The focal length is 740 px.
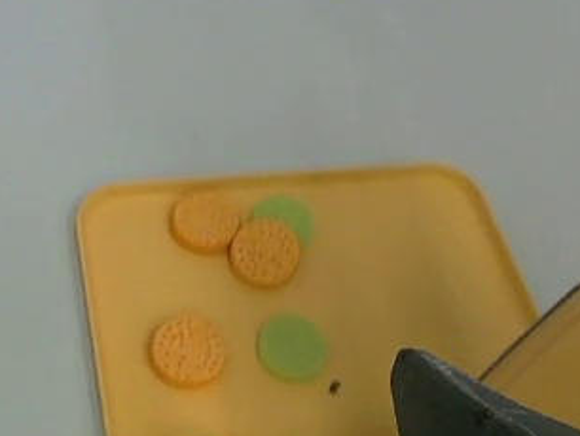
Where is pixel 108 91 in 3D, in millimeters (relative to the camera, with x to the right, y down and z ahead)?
(-140, -97, 567)

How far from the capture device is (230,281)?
19.49 inches

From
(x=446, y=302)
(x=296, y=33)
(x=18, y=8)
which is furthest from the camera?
(x=296, y=33)

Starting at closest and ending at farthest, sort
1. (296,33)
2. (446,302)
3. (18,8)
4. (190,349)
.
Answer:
1. (190,349)
2. (446,302)
3. (18,8)
4. (296,33)

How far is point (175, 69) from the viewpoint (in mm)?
598

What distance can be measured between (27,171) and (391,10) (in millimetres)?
373

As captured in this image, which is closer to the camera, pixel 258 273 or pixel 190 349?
pixel 190 349

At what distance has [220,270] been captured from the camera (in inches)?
19.61

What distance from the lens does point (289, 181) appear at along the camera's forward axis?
554mm

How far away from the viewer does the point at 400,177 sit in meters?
0.585

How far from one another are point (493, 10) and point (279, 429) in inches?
18.95

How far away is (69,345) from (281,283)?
146mm

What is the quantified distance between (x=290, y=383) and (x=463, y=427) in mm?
358

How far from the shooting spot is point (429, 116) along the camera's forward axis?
2.098 feet

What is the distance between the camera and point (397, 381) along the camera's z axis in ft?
0.505

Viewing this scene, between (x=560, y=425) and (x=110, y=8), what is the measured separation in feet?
1.912

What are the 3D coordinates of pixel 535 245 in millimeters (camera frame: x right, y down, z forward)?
(182, 22, 585)

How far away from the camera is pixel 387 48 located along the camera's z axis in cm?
67.6

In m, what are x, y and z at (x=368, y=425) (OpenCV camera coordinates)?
(0.048, 0.129, 0.462)

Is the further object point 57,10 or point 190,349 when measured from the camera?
point 57,10

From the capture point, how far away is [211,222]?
1.663 ft

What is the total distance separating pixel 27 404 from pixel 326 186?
26.9 centimetres

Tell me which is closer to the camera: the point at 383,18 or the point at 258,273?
the point at 258,273
